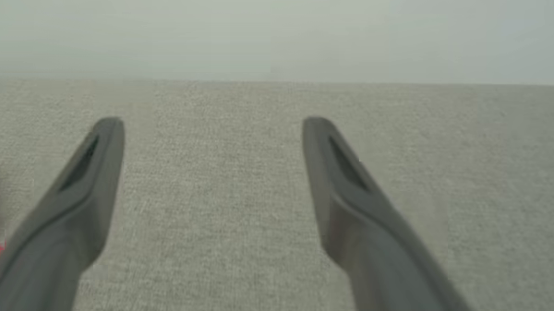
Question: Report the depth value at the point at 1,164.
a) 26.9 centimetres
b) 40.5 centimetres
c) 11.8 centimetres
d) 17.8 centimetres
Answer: a

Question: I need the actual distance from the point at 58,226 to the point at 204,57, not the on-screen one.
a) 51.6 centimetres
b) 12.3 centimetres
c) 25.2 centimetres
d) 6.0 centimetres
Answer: a

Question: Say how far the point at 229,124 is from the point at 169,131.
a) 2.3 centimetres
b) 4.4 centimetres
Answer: b

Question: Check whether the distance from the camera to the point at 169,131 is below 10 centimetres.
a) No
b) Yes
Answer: a

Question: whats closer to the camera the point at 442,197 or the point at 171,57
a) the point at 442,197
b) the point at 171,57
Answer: a

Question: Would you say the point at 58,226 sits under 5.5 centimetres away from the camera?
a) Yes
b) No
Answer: b

